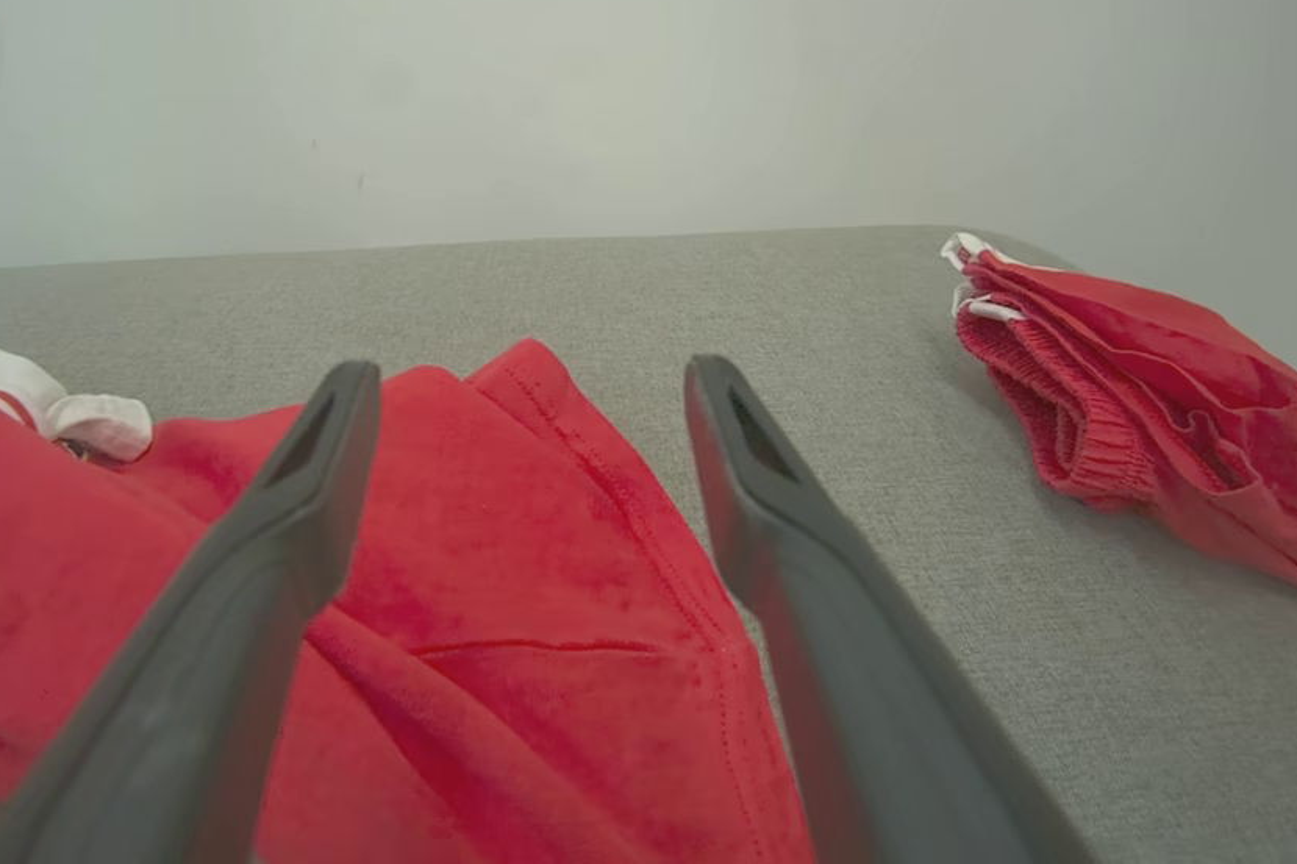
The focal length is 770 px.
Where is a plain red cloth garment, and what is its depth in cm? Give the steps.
Pixel: (1186, 432)
Edges: (1205, 550), (1282, 362)
Size in pixels = sqrt((1282 - 1205)^2 + (550 - 362)^2) = 203 px
Real size: about 6.3 cm
Depth = focal length * real size / size in pixels = 770 * 6.3 / 203 = 23.9 cm
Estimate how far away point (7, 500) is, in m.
0.212
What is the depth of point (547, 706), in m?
0.201
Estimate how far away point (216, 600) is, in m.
0.070
